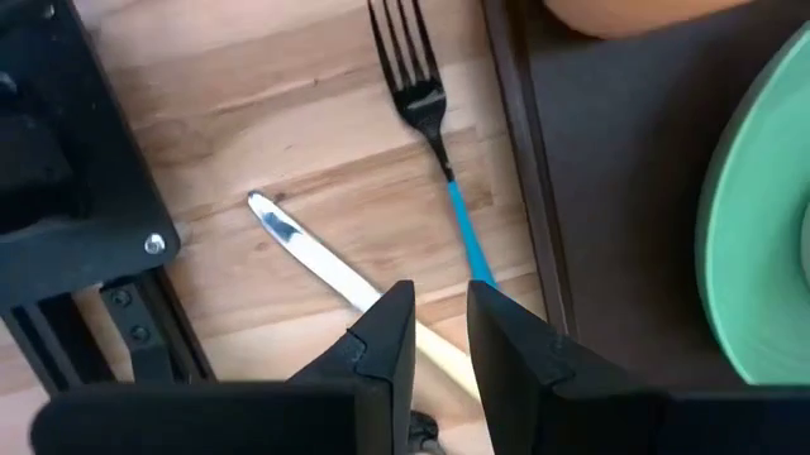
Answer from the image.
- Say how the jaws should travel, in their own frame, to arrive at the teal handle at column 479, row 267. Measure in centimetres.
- 3 centimetres right; 4 centimetres down; 11 centimetres forward.
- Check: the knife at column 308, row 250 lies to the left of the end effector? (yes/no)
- Yes.
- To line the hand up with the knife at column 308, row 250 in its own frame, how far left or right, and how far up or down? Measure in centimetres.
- 6 centimetres left; 3 centimetres down.
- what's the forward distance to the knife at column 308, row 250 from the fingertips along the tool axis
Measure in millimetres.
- 105 millimetres.
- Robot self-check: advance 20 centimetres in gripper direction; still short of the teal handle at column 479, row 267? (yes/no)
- No.
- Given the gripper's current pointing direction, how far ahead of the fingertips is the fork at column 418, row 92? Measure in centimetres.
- 12 centimetres.
